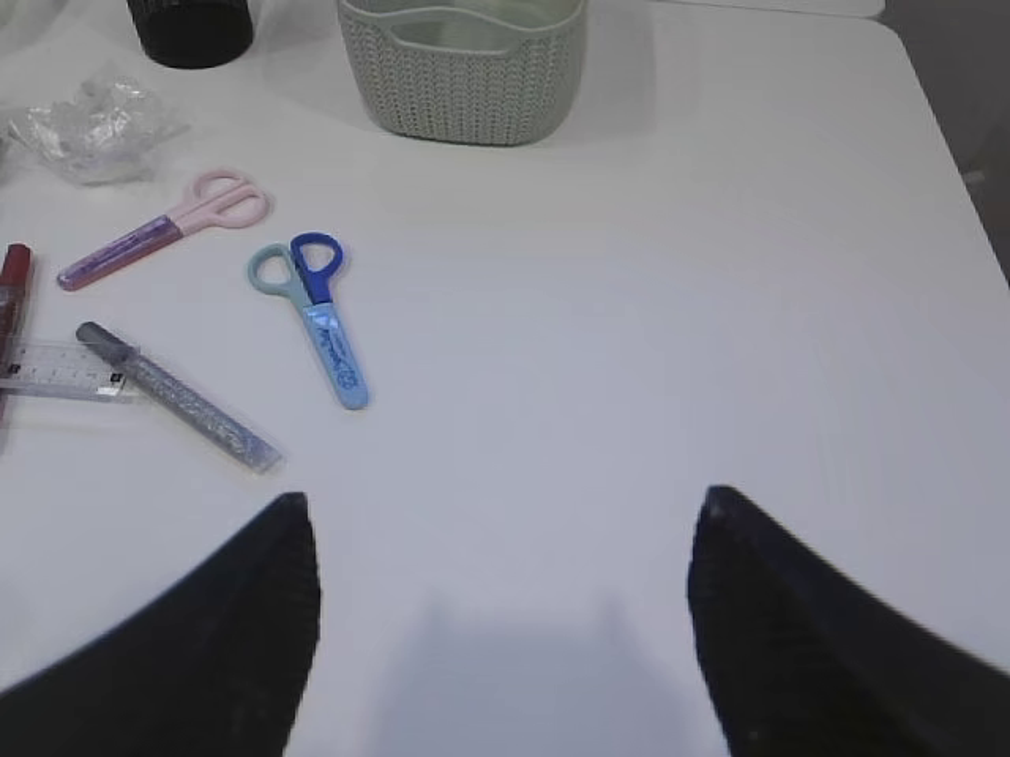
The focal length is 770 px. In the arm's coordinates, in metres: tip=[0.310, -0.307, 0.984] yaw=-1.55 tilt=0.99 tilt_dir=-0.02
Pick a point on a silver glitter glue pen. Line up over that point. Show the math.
Silver glitter glue pen: at (166, 390)
Spot straight below the gripper: (455, 710)
Gap right in the image ≈ -0.144 m
Gap up in the image ≈ 0.145 m
Image right, in the arm's axes = (cos(yaw), sin(yaw)) = (cos(-1.55), sin(-1.55)) = (0.021, -1.000)
Image up, in the arm's axes = (-sin(yaw), cos(yaw)) = (1.000, 0.021)
Move = gap right * image right + gap up * image up = -0.144 * (0.021, -1.000) + 0.145 * (1.000, 0.021) = (0.142, 0.147) m
New position = tip + move = (0.310, -0.307) + (0.142, 0.147) = (0.452, -0.160) m
Distance to move = sqrt(0.142^2 + 0.147^2) = 0.204 m
Already lined up (within 0.02 m)? 0.204 >= 0.02, so no
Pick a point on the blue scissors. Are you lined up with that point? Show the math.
Blue scissors: at (306, 287)
Spot straight below the gripper: (455, 710)
Gap right in the image ≈ -0.087 m
Gap up in the image ≈ 0.216 m
Image right, in the arm's axes = (cos(yaw), sin(yaw)) = (cos(-1.55), sin(-1.55)) = (0.021, -1.000)
Image up, in the arm's axes = (-sin(yaw), cos(yaw)) = (1.000, 0.021)
Move = gap right * image right + gap up * image up = -0.087 * (0.021, -1.000) + 0.216 * (1.000, 0.021) = (0.214, 0.092) m
New position = tip + move = (0.310, -0.307) + (0.214, 0.092) = (0.524, -0.215) m
Distance to move = sqrt(0.214^2 + 0.092^2) = 0.233 m
Lined up (within 0.02 m)? 0.233 >= 0.02, so no
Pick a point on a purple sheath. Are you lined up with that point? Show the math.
Purple sheath: at (155, 235)
Spot straight below the gripper: (455, 710)
Gap right in the image ≈ -0.177 m
Gap up in the image ≈ 0.253 m
Image right, in the arm's axes = (cos(yaw), sin(yaw)) = (cos(-1.55), sin(-1.55)) = (0.021, -1.000)
Image up, in the arm's axes = (-sin(yaw), cos(yaw)) = (1.000, 0.021)
Move = gap right * image right + gap up * image up = -0.177 * (0.021, -1.000) + 0.253 * (1.000, 0.021) = (0.249, 0.182) m
New position = tip + move = (0.310, -0.307) + (0.249, 0.182) = (0.559, -0.125) m
Distance to move = sqrt(0.249^2 + 0.182^2) = 0.308 m
Lined up (within 0.02 m)? 0.308 >= 0.02, so no
